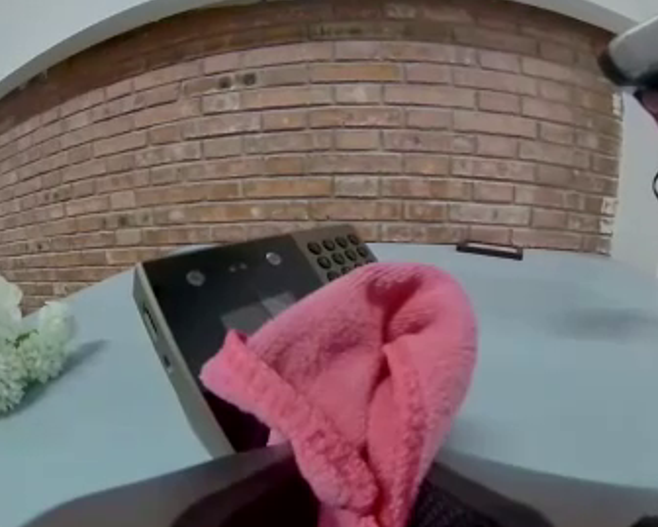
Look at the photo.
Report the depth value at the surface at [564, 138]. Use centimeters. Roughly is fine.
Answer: 66 centimeters
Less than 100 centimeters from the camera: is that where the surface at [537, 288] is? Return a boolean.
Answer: True
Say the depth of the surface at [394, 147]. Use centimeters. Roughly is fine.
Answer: 73 centimeters
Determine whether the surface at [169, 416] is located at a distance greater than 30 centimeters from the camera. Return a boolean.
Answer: False
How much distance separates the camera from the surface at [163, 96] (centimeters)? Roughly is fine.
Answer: 76 centimeters
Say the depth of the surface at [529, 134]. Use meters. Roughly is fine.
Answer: 0.67 meters
